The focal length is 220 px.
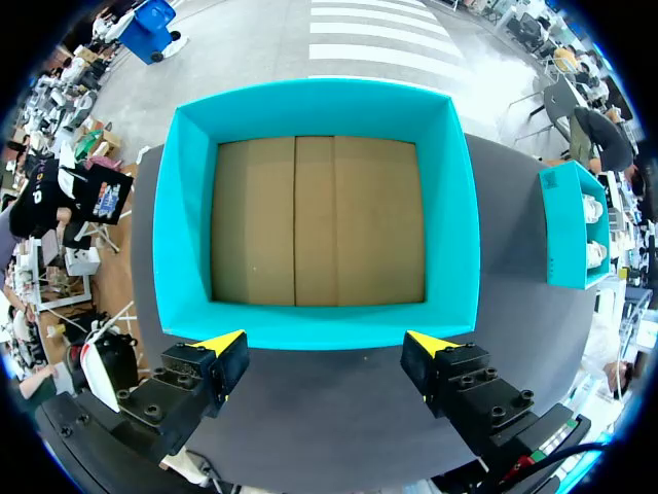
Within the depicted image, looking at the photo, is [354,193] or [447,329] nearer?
[447,329]

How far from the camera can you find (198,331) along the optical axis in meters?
0.204

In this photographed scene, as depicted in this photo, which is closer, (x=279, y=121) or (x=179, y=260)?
(x=179, y=260)

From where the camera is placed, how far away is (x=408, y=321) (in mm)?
250

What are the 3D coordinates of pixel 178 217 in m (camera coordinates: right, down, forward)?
(-0.199, -0.046, 0.240)

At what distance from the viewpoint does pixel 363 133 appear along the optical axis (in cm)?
32.0

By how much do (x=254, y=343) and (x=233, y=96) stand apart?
11.65 inches

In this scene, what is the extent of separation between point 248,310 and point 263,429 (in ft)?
0.985

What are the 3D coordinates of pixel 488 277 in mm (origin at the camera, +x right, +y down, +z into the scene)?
(320, 50, 341)

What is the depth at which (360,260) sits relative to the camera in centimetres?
33.3

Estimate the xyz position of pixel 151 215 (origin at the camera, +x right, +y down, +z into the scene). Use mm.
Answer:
(-358, -75, 334)

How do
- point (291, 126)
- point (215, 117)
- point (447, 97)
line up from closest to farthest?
point (447, 97) < point (215, 117) < point (291, 126)

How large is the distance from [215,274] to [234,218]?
0.325 feet

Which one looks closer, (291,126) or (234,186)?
(291,126)

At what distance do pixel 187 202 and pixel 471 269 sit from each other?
1.241 feet

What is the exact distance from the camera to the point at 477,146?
0.340 metres

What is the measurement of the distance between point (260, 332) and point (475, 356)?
0.694 feet

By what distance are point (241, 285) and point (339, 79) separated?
329 mm

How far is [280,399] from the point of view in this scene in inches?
13.33

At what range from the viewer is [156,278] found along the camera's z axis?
0.195 metres

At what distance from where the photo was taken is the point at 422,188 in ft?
1.095

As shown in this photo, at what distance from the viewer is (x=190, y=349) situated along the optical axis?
7.0cm

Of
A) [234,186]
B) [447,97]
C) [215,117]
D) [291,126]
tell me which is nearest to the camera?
[447,97]
